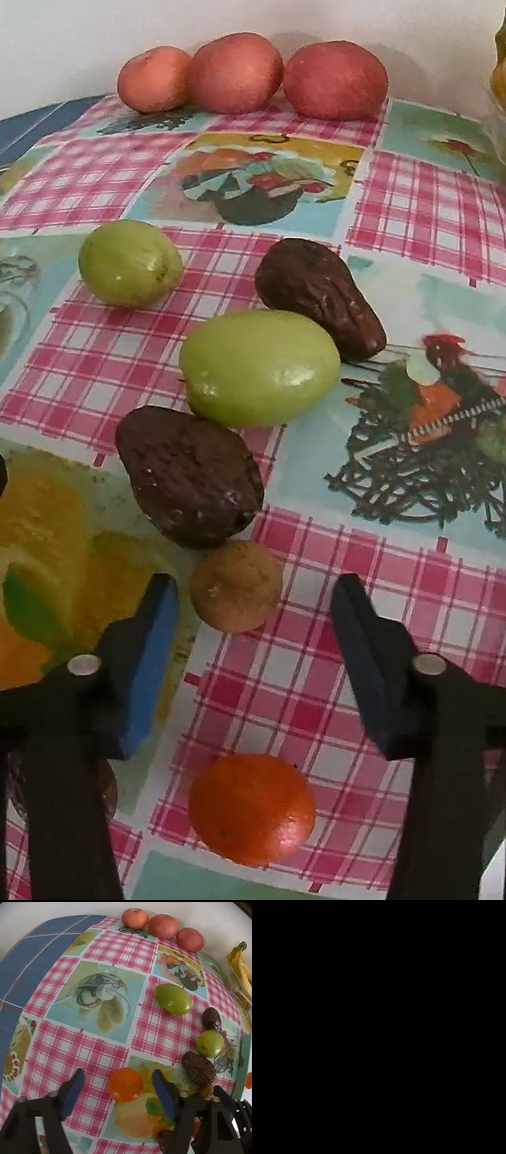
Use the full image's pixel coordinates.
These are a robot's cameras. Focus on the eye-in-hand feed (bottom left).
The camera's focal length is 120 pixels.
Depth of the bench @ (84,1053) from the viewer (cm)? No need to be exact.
13 centimetres
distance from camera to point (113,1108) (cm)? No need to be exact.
12 centimetres
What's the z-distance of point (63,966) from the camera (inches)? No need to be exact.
7 inches
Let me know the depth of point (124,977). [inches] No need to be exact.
7 inches
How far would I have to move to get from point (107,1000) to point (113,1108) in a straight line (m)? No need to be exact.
0.14 metres
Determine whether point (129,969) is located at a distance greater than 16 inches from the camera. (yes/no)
no
